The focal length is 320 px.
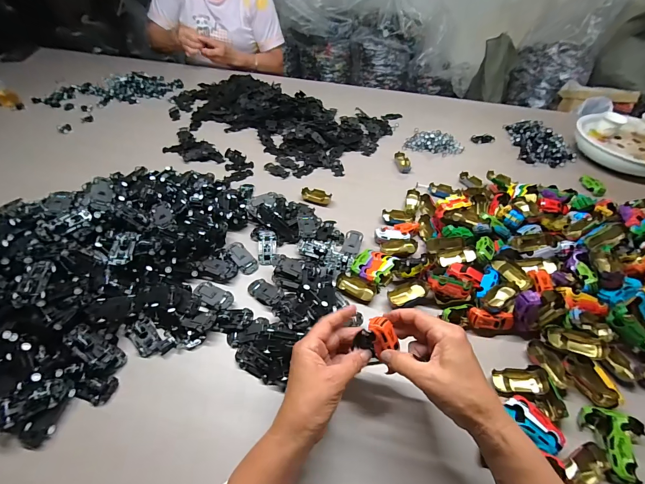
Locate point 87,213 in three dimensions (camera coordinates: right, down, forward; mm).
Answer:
(-356, -44, 479)

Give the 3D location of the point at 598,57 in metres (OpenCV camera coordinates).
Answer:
(1.677, -1.118, 1.916)

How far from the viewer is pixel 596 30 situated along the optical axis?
1.75 meters

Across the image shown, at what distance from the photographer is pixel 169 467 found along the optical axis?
0.37 meters

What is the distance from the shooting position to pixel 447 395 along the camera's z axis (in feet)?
0.93

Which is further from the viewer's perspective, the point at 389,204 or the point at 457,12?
the point at 457,12

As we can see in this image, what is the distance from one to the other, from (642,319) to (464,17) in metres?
2.22

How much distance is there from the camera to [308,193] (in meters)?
0.67

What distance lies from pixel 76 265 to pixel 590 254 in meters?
0.77

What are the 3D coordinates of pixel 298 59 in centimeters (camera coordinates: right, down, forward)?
(-17.1, -129.8, 224.6)

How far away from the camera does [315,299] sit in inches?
18.00

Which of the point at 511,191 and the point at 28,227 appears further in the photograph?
the point at 511,191

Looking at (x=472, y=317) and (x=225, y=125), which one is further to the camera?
(x=225, y=125)

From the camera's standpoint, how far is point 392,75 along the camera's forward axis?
2148mm

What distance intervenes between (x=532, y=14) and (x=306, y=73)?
4.677 feet

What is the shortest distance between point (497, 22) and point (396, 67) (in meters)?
0.65

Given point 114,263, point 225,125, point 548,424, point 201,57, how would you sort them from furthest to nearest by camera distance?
point 201,57 > point 225,125 > point 114,263 > point 548,424

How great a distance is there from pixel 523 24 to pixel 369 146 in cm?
189.8

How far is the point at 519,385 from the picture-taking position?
42.1 centimetres

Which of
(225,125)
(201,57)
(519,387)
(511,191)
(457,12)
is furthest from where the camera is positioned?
(457,12)

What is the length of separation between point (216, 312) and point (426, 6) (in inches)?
90.03

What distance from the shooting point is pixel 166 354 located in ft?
1.41

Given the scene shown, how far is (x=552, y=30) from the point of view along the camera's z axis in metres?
1.87
